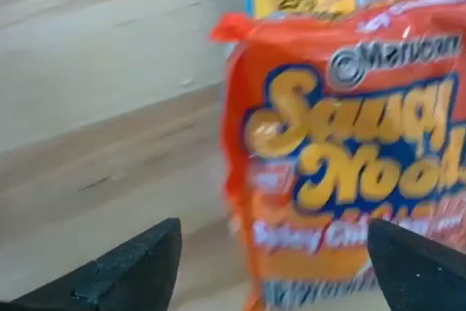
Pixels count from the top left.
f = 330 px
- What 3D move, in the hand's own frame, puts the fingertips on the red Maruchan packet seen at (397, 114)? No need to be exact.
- right 0.04 m; up 0.04 m; forward 0.01 m
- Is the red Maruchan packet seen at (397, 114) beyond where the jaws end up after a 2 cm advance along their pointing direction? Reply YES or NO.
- NO
